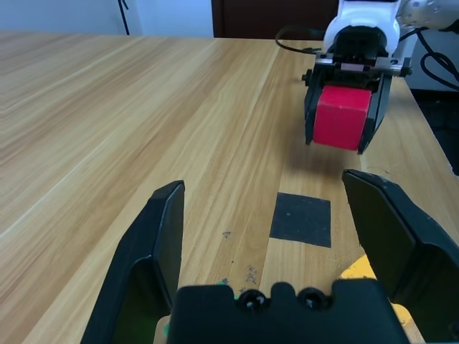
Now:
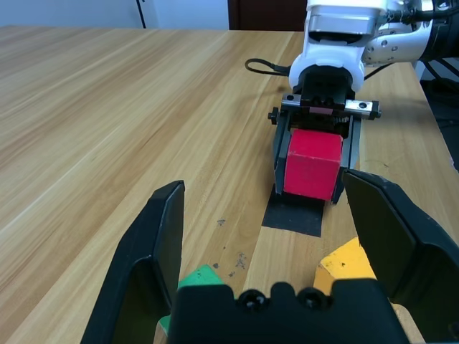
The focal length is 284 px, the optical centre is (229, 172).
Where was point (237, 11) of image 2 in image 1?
[221, 20]
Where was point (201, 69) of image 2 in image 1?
[192, 76]
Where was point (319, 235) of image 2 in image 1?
[329, 245]
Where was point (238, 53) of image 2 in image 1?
[229, 61]
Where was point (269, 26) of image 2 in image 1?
[253, 35]
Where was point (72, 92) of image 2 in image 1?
[57, 99]
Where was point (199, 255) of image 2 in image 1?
[206, 270]
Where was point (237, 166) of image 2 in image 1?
[238, 175]
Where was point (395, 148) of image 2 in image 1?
[394, 155]
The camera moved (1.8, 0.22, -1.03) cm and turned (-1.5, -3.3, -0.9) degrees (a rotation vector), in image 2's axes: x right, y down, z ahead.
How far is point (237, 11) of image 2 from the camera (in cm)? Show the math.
Same point in image 1: (221, 20)
Lens distortion: small
With the camera's turn undone = (221, 20) rotated by (1.5, 3.3, 0.9) degrees = (240, 10)
Shift in x = 240 - 237 = 3 px, too small to triangulate
Estimated depth ≈ 185.1 cm
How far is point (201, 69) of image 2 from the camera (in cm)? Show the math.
Same point in image 1: (192, 76)
Lens distortion: small
With the camera's turn undone = (192, 76) rotated by (1.5, 3.3, 0.9) degrees = (210, 68)
Shift in x = 210 - 201 = 9 px, too small to triangulate
Estimated depth ≈ 51.7 cm
